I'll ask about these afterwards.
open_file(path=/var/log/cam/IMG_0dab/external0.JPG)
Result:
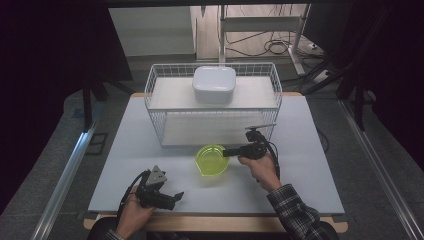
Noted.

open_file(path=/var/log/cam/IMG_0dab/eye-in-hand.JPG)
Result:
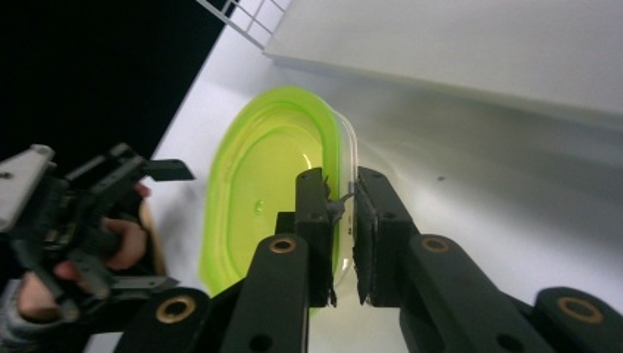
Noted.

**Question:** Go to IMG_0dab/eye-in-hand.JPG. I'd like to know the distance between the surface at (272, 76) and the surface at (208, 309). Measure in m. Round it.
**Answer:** 0.28 m.

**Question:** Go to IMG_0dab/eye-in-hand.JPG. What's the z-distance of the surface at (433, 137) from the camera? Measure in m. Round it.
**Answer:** 0.17 m.

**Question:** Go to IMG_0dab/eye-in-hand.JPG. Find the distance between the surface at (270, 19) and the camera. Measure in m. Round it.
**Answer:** 0.35 m.

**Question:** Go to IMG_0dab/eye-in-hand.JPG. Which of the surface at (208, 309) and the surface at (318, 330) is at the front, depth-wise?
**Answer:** The surface at (208, 309).

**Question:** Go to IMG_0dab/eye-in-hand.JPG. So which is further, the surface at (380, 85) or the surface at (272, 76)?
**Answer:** The surface at (272, 76).

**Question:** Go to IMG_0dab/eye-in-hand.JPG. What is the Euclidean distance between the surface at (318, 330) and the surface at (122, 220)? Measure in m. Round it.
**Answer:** 0.26 m.

